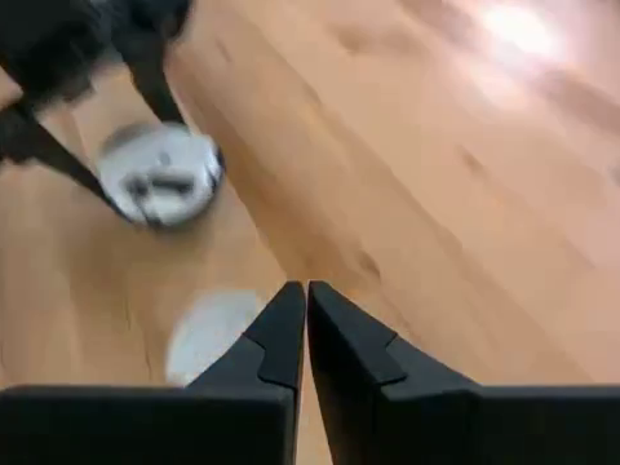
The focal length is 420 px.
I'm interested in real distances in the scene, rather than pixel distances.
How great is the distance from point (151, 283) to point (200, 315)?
0.044 meters

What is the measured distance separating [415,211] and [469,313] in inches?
2.71

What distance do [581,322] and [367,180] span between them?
140 millimetres

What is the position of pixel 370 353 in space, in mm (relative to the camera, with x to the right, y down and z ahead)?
(10, 20, 69)

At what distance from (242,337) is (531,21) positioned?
14.21 inches

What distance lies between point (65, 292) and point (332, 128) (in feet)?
0.727

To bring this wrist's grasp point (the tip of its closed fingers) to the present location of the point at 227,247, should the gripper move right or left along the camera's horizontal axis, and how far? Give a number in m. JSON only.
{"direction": "left", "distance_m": 0.055}

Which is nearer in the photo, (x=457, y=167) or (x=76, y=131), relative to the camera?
(x=457, y=167)

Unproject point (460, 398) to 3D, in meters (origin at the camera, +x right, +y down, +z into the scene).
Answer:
(0.013, 0.015, 0.039)

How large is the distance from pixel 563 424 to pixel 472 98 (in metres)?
0.301

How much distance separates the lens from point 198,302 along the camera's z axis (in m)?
0.255

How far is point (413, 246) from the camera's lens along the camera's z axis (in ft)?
0.827

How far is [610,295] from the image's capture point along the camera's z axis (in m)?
0.222

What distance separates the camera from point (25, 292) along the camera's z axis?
0.281m

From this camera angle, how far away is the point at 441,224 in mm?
257

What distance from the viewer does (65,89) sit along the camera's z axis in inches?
10.00

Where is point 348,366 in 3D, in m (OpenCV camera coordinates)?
(0.006, 0.022, 0.070)

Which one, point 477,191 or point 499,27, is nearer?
point 477,191

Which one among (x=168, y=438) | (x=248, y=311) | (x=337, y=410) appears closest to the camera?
(x=168, y=438)

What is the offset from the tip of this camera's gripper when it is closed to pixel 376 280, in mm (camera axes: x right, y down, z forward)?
(36, 9, 135)

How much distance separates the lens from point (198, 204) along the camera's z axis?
235 millimetres

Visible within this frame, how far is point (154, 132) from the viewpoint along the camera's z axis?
0.879 feet

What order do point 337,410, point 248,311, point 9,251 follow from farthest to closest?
1. point 9,251
2. point 248,311
3. point 337,410

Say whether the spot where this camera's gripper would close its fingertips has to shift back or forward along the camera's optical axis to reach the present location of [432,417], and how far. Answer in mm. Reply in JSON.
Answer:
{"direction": "back", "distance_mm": 66}

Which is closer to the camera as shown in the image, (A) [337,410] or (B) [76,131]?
(A) [337,410]

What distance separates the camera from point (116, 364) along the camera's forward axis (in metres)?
0.243

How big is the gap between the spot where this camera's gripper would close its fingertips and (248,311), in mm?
145
